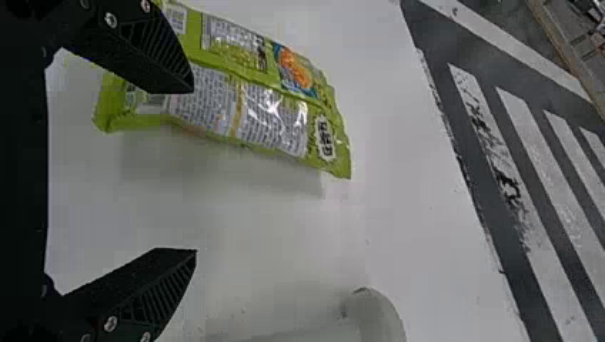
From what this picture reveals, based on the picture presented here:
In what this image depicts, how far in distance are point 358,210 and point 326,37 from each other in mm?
294

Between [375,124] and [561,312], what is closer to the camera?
[375,124]

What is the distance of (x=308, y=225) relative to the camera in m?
0.319

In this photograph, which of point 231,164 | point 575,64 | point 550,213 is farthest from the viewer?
point 575,64

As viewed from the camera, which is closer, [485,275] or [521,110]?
[485,275]

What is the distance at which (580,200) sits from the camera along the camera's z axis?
2806 millimetres

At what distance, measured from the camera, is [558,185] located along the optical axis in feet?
8.925

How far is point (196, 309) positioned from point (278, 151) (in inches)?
5.93

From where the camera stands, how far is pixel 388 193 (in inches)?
15.84

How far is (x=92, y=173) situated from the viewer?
0.789 ft

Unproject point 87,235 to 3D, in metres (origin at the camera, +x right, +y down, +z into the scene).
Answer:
(-0.159, 0.048, 0.222)

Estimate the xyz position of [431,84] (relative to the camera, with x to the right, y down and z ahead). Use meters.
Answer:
(0.935, -0.640, 2.324)

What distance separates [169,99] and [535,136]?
11.816 feet

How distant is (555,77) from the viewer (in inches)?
176.94

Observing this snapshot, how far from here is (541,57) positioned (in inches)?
181.06

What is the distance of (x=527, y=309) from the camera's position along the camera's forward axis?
1.690 meters

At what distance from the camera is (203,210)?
0.894ft

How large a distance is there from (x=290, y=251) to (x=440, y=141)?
356 mm

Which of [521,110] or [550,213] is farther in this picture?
[521,110]

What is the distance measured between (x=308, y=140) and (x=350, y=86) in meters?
0.196

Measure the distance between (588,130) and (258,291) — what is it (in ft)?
17.808

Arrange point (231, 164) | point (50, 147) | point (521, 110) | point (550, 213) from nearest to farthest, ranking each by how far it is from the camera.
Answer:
point (50, 147), point (231, 164), point (550, 213), point (521, 110)

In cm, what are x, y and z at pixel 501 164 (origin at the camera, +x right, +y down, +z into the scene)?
(146.7, -3.8, 232.7)
